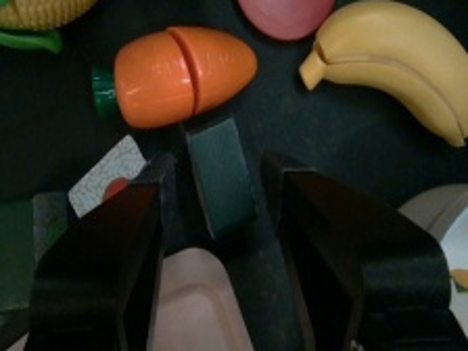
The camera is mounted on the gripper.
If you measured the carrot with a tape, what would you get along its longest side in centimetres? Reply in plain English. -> Lengthwise, the carrot comes in at around 6.8cm.
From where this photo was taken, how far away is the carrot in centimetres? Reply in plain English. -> The carrot appears at a camera distance of 15.3cm.
